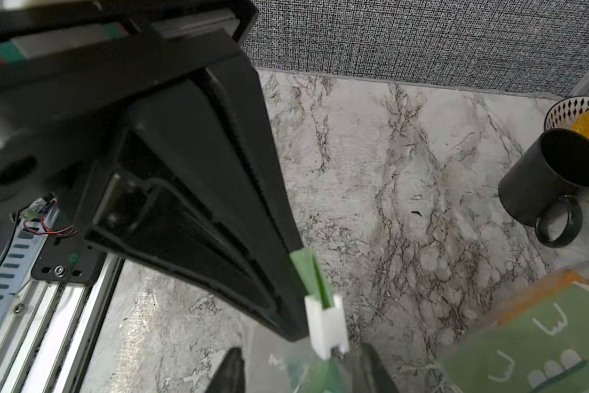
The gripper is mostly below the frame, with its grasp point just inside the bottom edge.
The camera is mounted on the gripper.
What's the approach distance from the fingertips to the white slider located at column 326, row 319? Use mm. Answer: 7 mm forward.
